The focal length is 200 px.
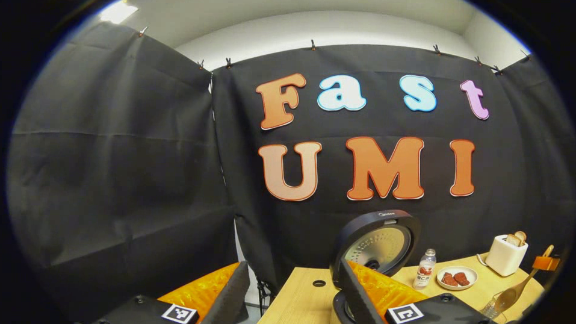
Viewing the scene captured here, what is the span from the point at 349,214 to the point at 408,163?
1.284ft

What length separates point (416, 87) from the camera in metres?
0.75

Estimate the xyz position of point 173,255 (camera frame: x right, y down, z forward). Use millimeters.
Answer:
(-454, 396, 570)

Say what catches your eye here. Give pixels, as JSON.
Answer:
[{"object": "pale wall", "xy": [327, 28]}, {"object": "glowing ceiling light", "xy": [117, 11]}]

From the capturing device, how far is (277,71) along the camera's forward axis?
38.77 inches

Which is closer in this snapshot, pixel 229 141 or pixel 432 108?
pixel 432 108

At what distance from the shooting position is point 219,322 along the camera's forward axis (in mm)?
61

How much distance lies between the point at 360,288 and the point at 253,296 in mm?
1473

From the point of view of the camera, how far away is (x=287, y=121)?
951 mm

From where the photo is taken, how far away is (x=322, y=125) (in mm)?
894

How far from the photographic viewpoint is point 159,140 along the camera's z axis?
0.67 metres

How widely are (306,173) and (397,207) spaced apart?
0.47 meters

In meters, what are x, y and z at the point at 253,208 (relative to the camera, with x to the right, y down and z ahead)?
(-0.198, 0.296, 1.039)

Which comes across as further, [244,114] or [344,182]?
[244,114]

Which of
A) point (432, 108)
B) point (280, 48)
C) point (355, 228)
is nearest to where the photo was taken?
point (355, 228)

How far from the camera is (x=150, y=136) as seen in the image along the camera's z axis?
0.62 meters

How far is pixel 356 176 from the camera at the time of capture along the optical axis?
82.3cm

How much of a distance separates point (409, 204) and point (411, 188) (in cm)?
8.3
